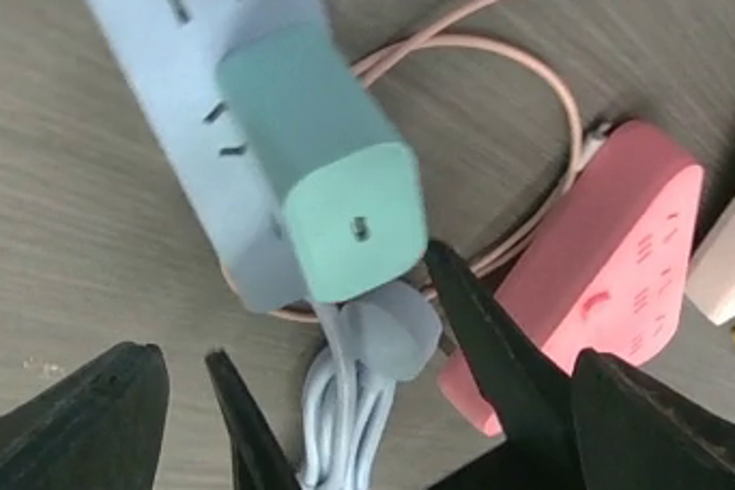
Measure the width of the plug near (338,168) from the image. 2.5 cm
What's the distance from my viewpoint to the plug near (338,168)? 15.4 cm
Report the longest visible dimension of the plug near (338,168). 5.7 cm
